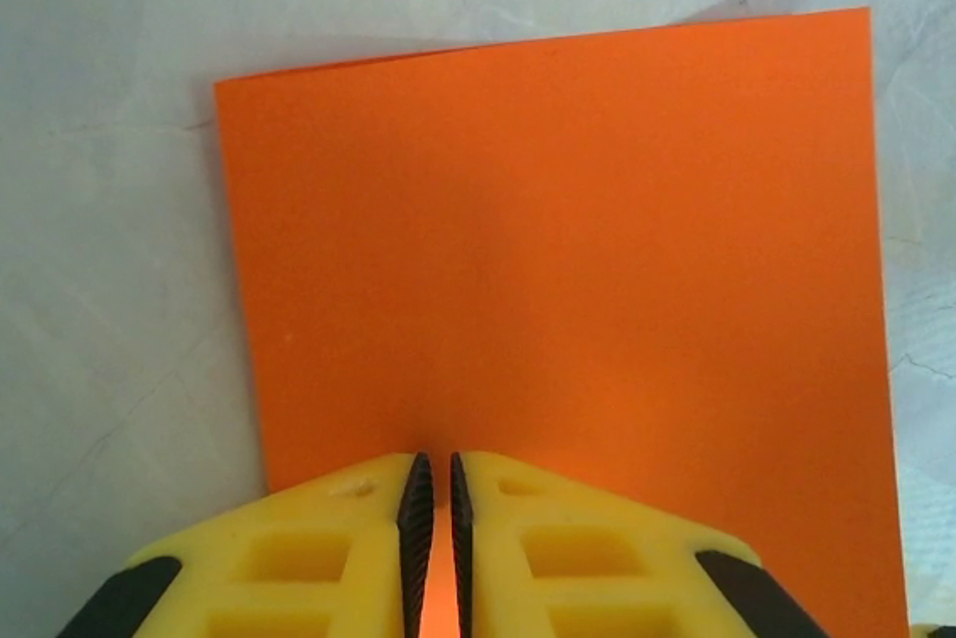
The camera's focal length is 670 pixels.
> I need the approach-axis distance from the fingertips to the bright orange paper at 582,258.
1.0 cm or so.
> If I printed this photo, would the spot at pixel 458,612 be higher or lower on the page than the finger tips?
The spot at pixel 458,612 is lower in the photo.
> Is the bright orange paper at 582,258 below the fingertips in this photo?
No.
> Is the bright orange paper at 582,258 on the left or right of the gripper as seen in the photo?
Hmm, right.
